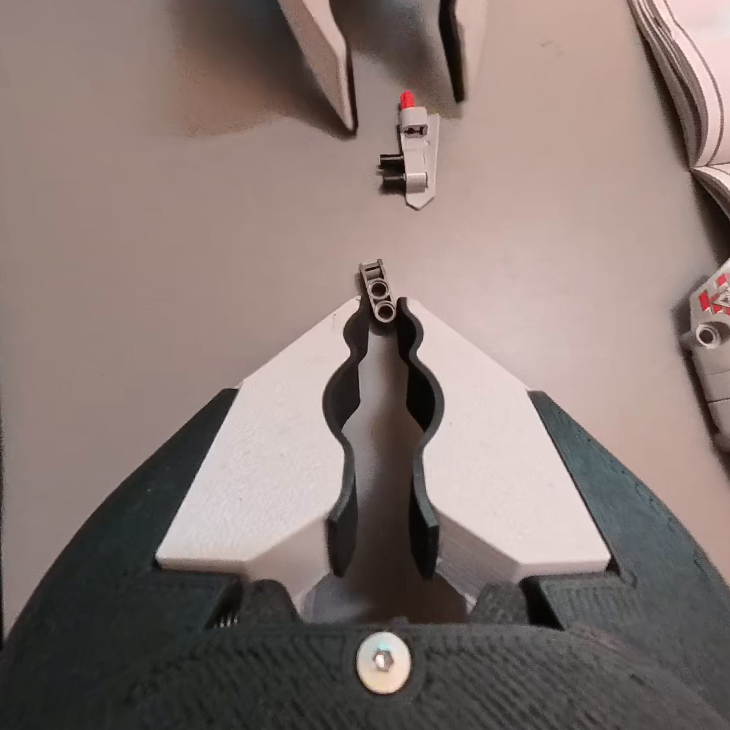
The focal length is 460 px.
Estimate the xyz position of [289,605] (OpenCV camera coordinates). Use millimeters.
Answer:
(-9, 30, 60)

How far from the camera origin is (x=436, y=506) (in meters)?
0.072

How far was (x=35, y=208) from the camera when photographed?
0.554 feet

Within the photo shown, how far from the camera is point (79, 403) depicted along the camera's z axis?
15.2 centimetres

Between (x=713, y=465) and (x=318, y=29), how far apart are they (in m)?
0.187

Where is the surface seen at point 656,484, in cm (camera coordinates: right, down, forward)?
(9.0, 3.6, 13.9)

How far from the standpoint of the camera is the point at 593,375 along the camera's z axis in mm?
148

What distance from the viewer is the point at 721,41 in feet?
0.526

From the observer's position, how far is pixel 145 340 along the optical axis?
0.157 metres

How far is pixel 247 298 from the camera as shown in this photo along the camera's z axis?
0.158 metres

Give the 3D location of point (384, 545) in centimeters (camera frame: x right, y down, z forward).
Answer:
(0.6, 5.3, 13.9)

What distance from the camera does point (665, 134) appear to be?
0.166 metres

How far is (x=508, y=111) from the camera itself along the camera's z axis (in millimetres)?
171
